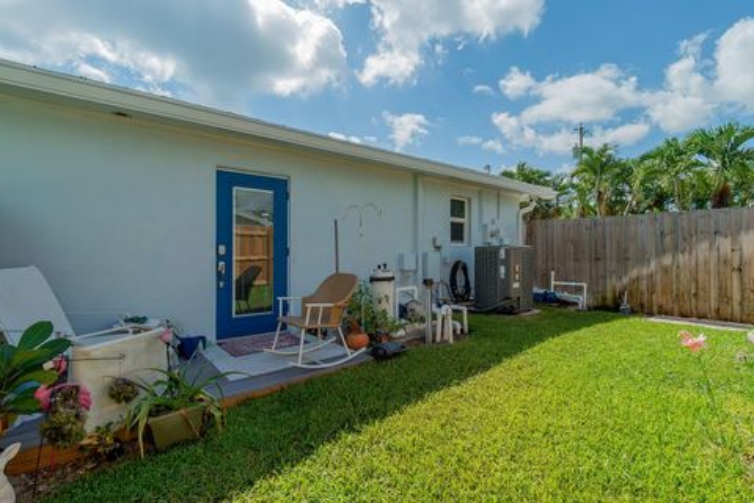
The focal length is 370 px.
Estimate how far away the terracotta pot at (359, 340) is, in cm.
420.3
